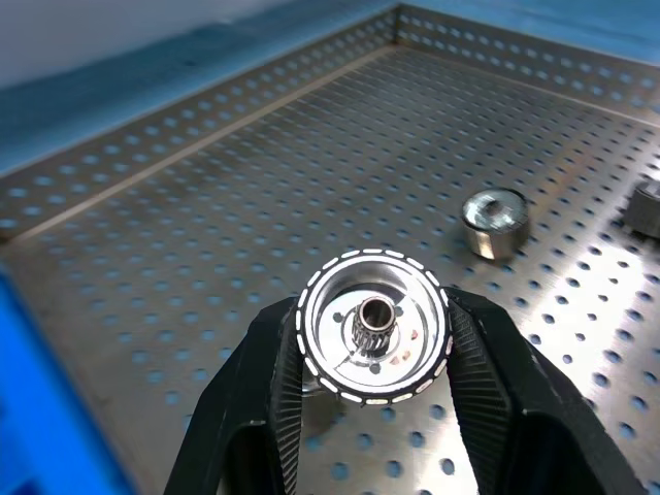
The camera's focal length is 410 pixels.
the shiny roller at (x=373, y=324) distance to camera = 9.5 cm.
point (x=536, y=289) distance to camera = 25.6 cm.
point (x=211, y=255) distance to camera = 28.6 cm.
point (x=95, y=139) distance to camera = 31.9 cm.
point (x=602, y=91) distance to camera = 38.7 cm.
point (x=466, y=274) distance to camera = 27.0 cm.
